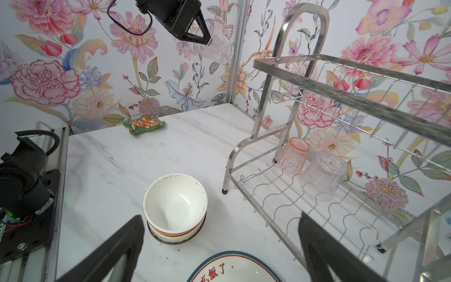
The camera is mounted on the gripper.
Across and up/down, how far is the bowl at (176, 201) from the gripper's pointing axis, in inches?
left: 3.5 in, down: 7.4 in
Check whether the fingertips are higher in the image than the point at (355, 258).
yes
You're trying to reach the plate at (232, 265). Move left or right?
right
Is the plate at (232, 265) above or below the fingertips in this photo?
below
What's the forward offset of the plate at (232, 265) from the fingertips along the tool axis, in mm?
97 mm
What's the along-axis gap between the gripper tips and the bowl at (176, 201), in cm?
18.3 cm
